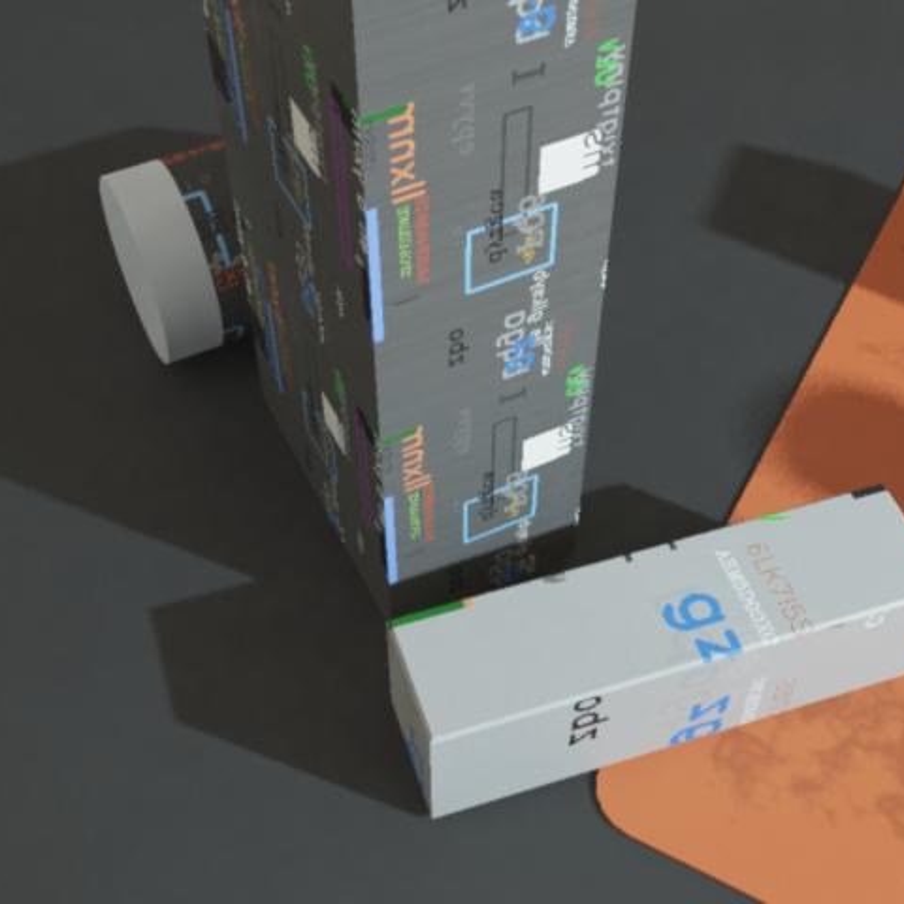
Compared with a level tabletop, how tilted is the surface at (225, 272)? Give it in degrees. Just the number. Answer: 64
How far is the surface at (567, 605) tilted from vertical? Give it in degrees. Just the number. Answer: 90
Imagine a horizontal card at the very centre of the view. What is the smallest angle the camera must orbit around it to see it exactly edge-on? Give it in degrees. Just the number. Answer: 51
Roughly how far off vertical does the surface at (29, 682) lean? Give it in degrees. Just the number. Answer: 90
